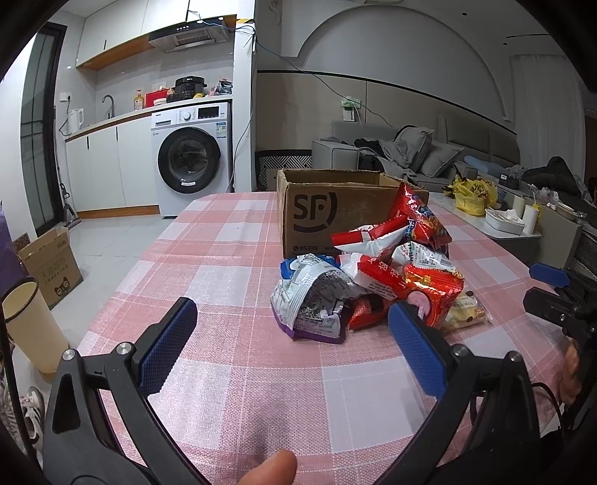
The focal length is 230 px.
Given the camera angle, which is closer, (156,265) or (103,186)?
(156,265)

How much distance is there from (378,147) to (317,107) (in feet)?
2.665

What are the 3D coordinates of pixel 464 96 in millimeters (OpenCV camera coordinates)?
(2602, -2085, 2248)

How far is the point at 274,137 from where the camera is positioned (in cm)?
245.1

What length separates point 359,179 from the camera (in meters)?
0.561

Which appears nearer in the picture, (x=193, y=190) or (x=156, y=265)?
(x=156, y=265)

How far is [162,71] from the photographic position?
6.589 ft

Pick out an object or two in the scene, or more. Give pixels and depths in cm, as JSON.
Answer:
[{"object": "washing machine", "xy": [189, 161], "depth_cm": 201.7}, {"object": "grey sofa", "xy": [336, 156], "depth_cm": 186.9}, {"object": "sink tap", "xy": [112, 111], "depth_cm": 197.6}]

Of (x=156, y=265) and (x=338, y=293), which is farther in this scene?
(x=156, y=265)

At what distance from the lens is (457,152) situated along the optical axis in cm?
213.4

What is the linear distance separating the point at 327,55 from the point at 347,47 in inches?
11.68

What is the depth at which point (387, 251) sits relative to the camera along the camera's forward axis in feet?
0.974

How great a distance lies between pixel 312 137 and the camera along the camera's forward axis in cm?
245.8

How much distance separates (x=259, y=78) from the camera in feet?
6.966

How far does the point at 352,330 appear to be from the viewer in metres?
0.262

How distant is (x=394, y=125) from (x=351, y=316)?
2.865 m

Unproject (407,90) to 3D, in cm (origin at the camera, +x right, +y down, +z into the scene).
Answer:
(147.1, -183.7, 223.8)

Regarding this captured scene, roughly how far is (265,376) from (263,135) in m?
2.585
